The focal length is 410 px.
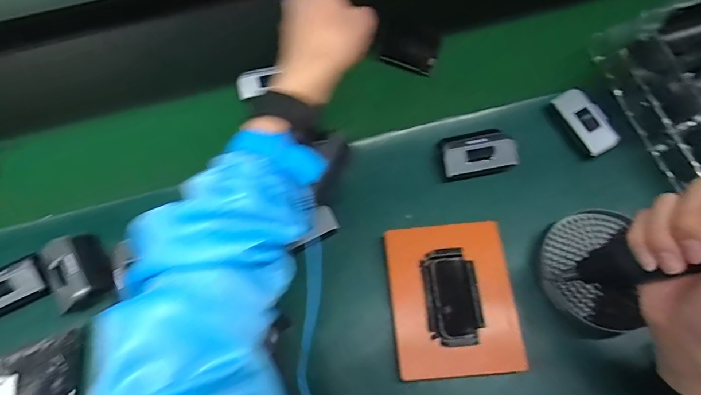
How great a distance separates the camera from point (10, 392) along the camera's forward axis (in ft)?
1.14

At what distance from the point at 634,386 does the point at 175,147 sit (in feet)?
2.45

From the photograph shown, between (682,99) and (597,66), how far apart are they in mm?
91

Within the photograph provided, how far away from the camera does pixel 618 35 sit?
0.43m

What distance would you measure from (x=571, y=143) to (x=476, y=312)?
218 millimetres

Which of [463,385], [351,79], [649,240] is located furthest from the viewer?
[351,79]

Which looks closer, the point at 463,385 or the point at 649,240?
the point at 649,240

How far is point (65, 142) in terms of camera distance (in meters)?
0.68

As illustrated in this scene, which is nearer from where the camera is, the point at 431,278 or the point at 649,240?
the point at 649,240

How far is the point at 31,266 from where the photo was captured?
41.2 centimetres

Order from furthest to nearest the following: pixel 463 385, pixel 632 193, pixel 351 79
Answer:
pixel 351 79 > pixel 632 193 > pixel 463 385

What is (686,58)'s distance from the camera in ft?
1.36

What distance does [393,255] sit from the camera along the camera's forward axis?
402mm

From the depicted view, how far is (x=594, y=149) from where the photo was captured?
0.43m

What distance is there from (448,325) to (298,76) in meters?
0.26

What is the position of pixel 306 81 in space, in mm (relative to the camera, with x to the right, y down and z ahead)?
(-34, -87, 309)

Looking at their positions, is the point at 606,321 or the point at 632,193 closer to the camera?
the point at 606,321

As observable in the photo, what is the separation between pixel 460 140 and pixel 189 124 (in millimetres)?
547

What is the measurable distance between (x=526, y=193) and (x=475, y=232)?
0.12 metres

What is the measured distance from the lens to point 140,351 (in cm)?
22.0

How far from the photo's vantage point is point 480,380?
1.147 feet

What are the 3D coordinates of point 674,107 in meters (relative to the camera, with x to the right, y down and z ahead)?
(0.322, -0.089, 0.405)

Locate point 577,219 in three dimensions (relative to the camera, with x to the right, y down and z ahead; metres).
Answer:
(0.228, 0.022, 0.409)
